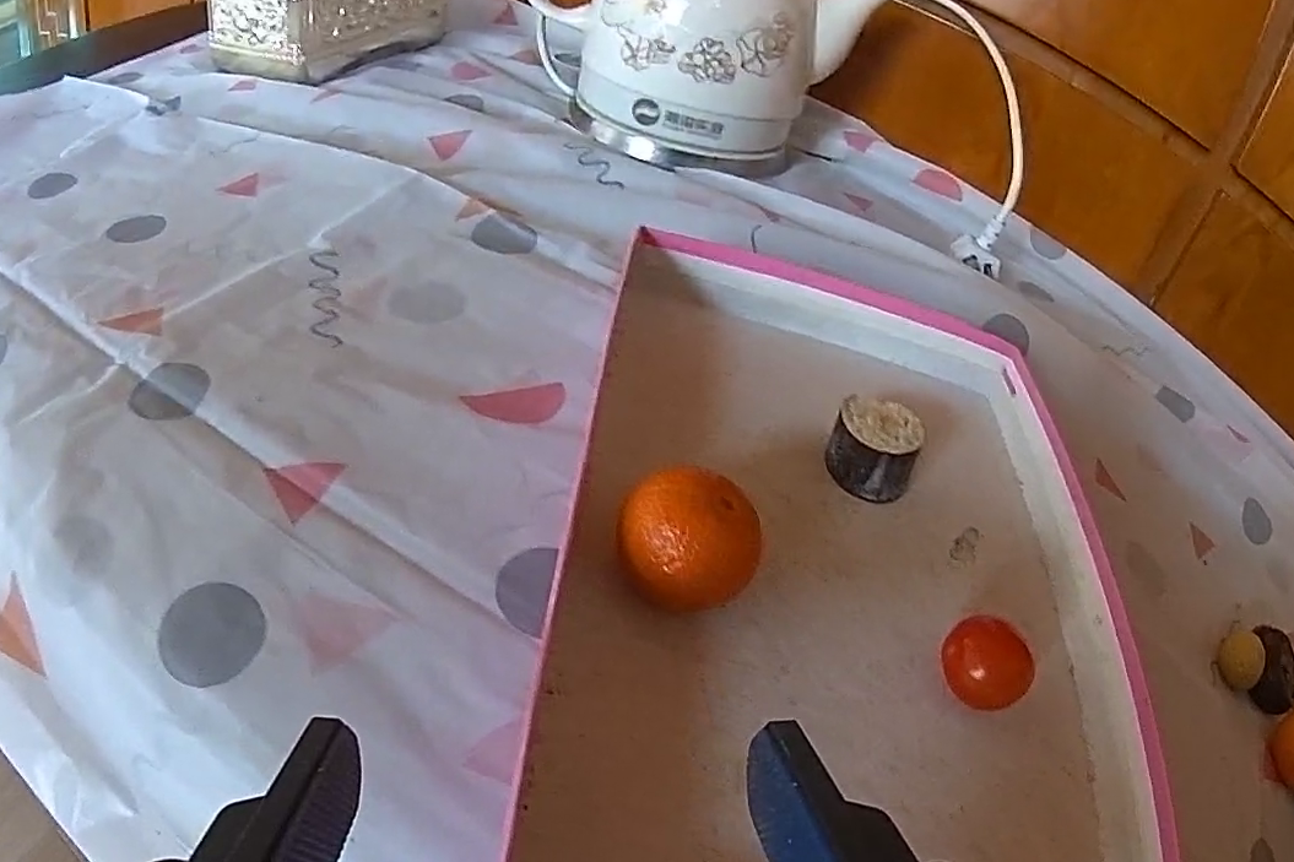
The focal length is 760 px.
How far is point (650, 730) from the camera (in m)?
0.186
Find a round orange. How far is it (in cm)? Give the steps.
Position in the image: (689, 526)
Endpoints: (689, 466), (689, 611)
Size in the image = 611 - 466 = 145 px
Real size: about 3.8 cm
Depth = focal length * real size / size in the image = 760 * 3.8 / 145 = 19.9 cm
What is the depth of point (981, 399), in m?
0.308
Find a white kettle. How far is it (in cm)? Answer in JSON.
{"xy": [710, 34], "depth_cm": 35.6}
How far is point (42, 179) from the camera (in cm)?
34.2
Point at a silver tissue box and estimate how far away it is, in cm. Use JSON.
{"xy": [328, 1], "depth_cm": 41.9}
